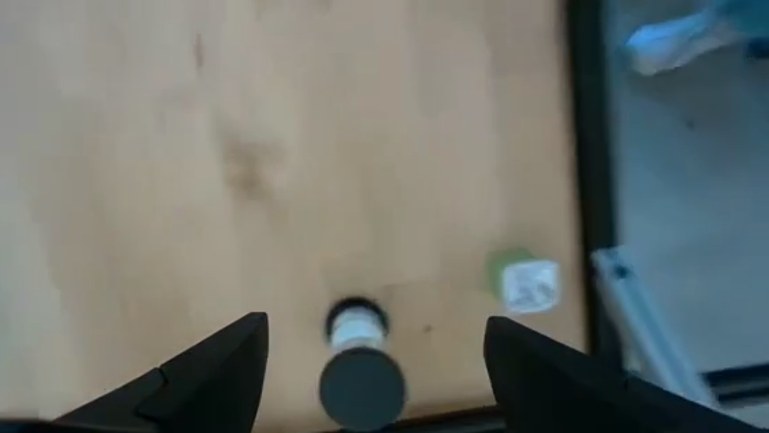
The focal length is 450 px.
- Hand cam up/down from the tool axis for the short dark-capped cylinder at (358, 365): Down
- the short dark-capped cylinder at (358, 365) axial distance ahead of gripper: 0.104 metres
